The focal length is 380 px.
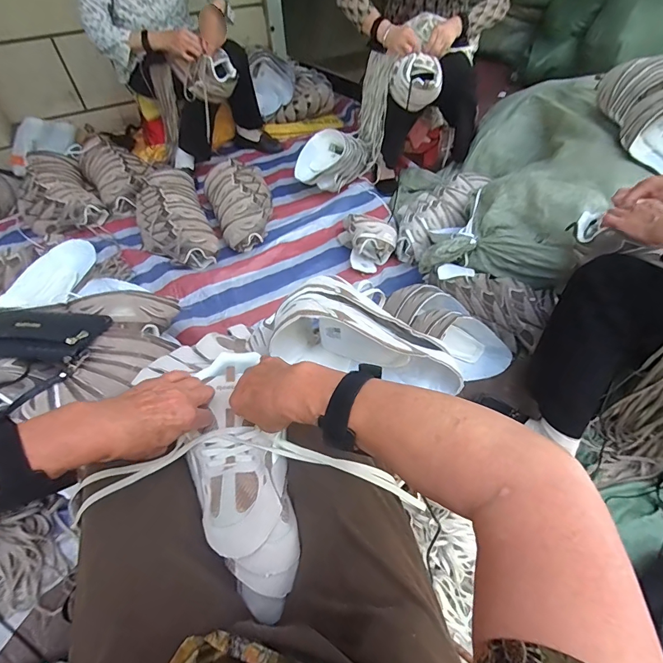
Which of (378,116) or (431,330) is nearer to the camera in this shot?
(431,330)

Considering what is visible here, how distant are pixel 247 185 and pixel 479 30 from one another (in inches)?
36.07

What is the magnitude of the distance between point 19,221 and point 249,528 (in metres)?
1.619

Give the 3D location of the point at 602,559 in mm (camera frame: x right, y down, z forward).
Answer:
(134, 112, 189)

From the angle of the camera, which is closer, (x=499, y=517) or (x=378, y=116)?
(x=499, y=517)

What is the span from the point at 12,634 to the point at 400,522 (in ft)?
2.600

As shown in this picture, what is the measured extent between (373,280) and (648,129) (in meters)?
0.808

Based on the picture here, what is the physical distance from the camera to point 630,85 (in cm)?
101.1

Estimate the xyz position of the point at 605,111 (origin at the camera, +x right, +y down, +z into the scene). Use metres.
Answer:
(0.753, -0.605, 1.055)

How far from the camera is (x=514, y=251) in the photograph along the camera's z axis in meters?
1.045

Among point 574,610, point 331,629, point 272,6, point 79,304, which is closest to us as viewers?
point 574,610

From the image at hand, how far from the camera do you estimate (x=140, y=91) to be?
1498 mm

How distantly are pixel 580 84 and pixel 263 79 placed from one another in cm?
132.7

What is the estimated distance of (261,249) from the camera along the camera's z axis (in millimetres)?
1344

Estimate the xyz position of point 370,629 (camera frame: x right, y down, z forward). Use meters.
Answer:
(0.037, 0.280, 0.361)

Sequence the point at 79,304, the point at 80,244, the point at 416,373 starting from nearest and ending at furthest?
the point at 416,373, the point at 79,304, the point at 80,244

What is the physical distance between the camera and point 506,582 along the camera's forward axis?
19.9 centimetres

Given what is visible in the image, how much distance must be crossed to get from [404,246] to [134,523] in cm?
103.3

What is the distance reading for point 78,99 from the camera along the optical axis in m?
1.857

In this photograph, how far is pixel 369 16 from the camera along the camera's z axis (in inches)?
48.93

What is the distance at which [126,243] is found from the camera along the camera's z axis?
1.391 metres

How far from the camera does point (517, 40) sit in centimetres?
215.4

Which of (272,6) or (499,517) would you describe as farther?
(272,6)
